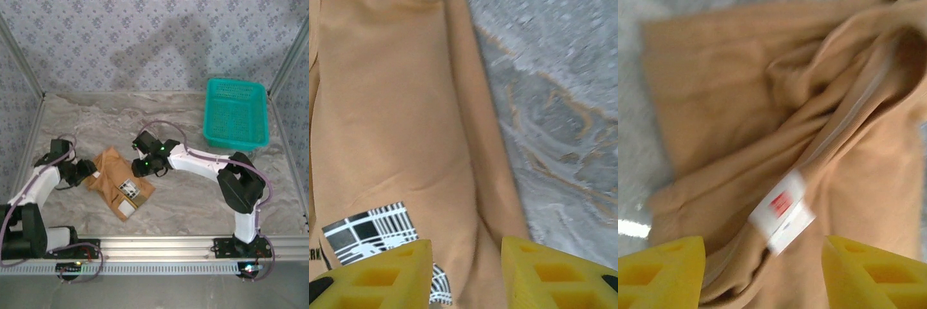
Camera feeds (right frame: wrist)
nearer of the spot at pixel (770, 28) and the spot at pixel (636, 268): the spot at pixel (636, 268)
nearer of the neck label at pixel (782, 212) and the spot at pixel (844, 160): the neck label at pixel (782, 212)
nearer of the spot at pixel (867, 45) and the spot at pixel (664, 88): the spot at pixel (664, 88)
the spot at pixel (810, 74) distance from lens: 5 in
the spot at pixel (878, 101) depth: 5 in
